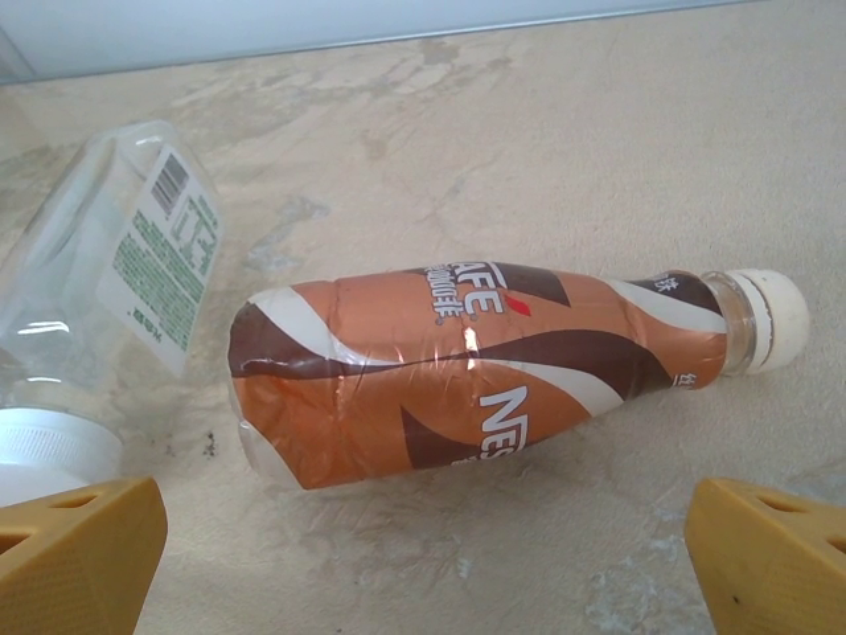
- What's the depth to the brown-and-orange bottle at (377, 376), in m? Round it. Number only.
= 0.13
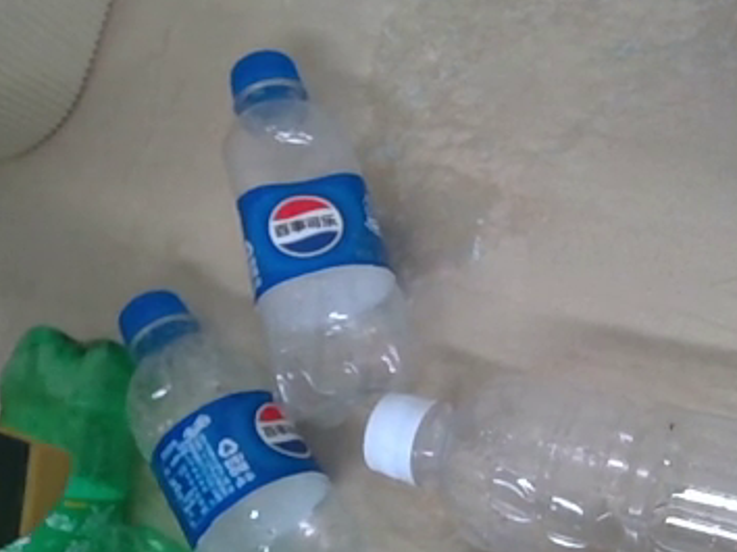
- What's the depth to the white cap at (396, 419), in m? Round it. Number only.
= 0.29
